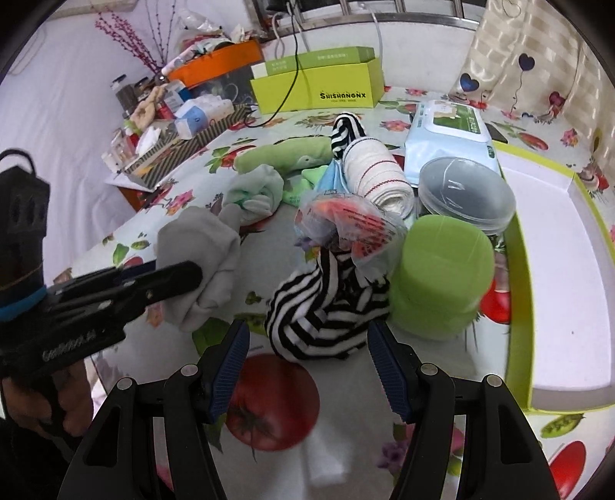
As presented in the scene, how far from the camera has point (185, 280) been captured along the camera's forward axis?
0.433 ft

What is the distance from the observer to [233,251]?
6.21 inches

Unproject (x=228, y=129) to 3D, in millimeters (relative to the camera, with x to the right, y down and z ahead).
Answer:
(-176, -299, 454)

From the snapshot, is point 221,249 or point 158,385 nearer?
point 158,385

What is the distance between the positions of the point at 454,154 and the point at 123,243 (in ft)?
1.448

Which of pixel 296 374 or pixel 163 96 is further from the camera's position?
pixel 163 96

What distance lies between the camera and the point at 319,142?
23.6 centimetres

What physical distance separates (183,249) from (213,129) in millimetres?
442

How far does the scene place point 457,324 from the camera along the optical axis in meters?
0.099

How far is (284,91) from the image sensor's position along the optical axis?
41.1 cm

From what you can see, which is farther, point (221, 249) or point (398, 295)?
point (221, 249)

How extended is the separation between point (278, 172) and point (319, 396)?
0.690 ft

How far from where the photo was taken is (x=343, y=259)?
0.134 m

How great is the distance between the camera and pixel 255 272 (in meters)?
0.194

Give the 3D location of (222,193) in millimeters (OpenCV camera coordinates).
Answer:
(-110, -89, 287)

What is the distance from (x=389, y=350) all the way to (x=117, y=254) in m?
0.382

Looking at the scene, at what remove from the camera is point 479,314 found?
128mm

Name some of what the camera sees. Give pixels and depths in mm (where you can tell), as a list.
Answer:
- rolled white cloth (377, 173): 159 mm
- clear-lidded jar (465, 192)
- crumpled plastic wrapper (346, 223): 122 mm
- green jar (442, 277): 90 mm
- black-and-white striped cloth (323, 312): 122 mm
- green box (319, 92): 389 mm
